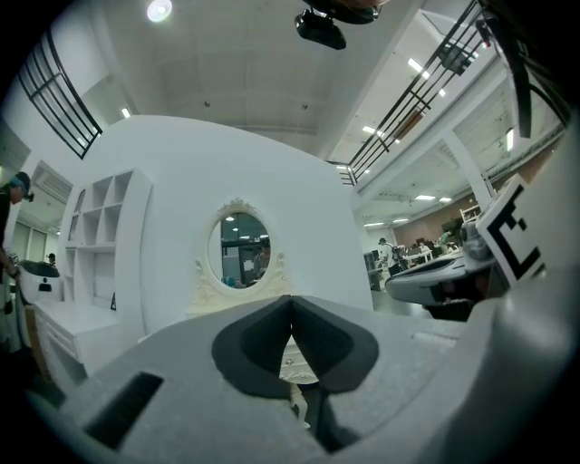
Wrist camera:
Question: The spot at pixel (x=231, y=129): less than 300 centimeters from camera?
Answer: yes

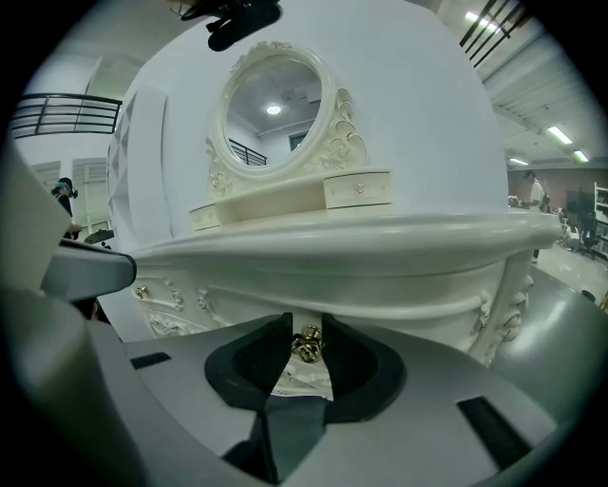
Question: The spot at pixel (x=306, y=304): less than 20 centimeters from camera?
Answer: yes

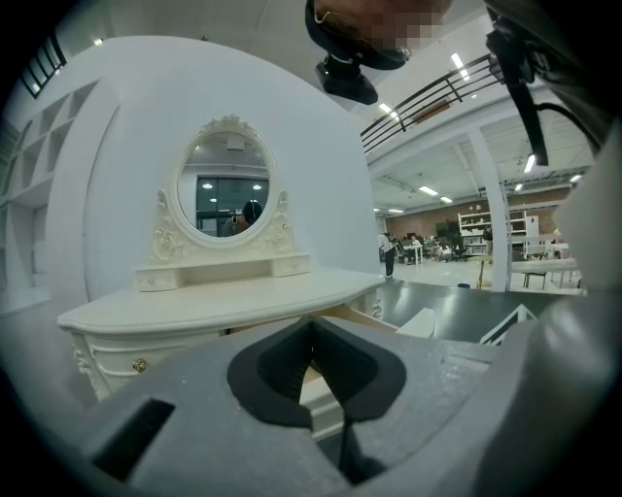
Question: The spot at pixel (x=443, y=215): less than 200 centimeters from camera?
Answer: no

